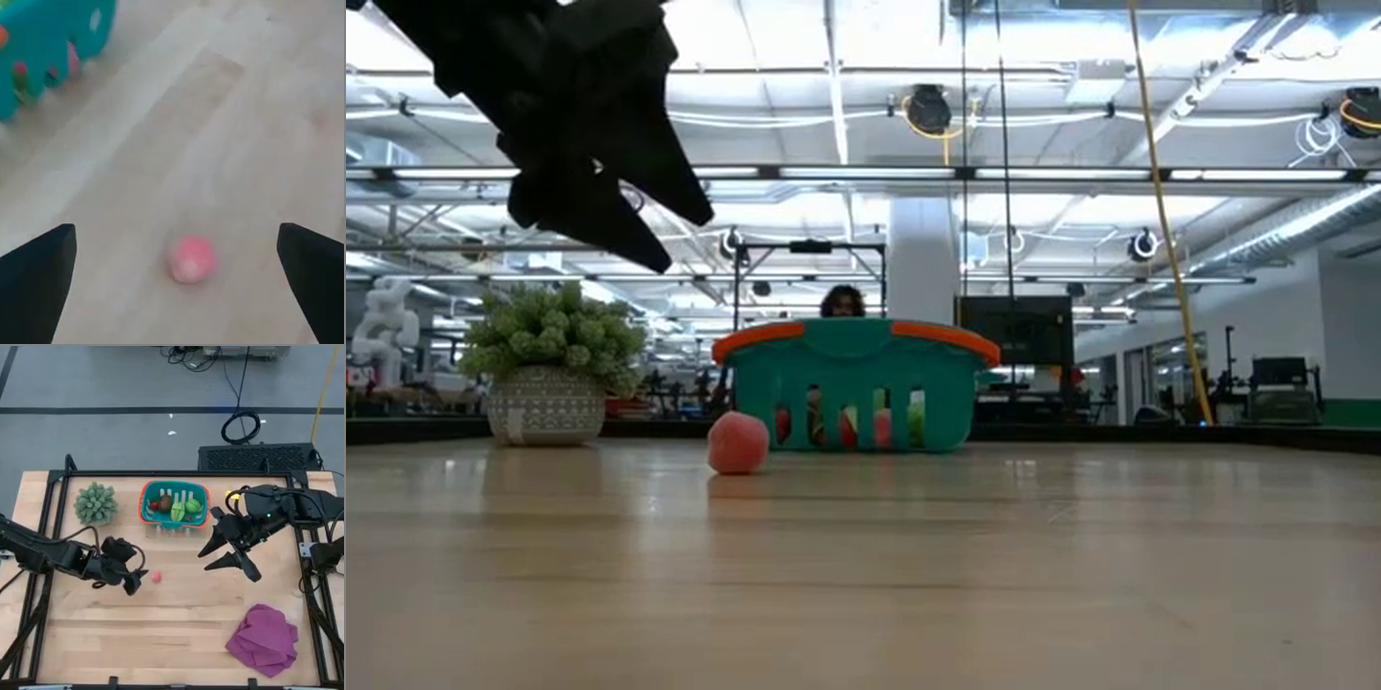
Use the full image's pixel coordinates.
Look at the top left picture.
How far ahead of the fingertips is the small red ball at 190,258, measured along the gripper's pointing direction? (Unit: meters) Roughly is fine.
0.08 meters or so.

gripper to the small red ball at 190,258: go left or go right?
Confirmed: right.

